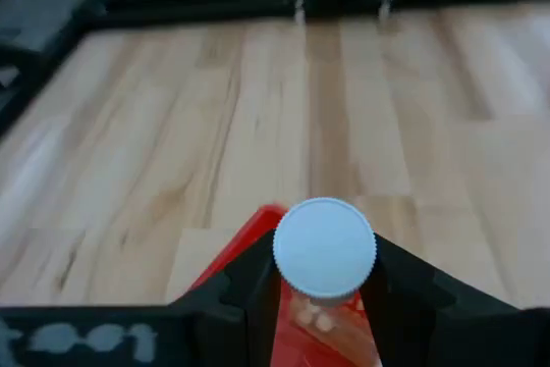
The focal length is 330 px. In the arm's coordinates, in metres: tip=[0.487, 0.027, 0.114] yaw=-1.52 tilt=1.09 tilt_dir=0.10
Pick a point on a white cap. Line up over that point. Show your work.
White cap: at (325, 248)
Where the gripper would land: (322, 244)
Offset right in the picture: about 0.000 m
Offset up in the picture: about -0.015 m
Picture right, in the arm's axes = (cos(yaw), sin(yaw)) = (cos(-1.52), sin(-1.52)) = (0.051, -0.999)
Picture up, in the arm's axes = (-sin(yaw), cos(yaw)) = (0.999, 0.051)
Move = offset right * picture right + offset up * picture up = 0.000 * (0.051, -0.999) + (-0.015) * (0.999, 0.051) = (-0.015, -0.001) m
New position = tip + move = (0.487, 0.027) + (-0.015, -0.001) = (0.472, 0.026) m
Distance to move = sqrt((-0.015)^2 + (-0.001)^2) = 0.015 m
Already lined up (within 0.02 m)? 0.015 < 0.02, so yes
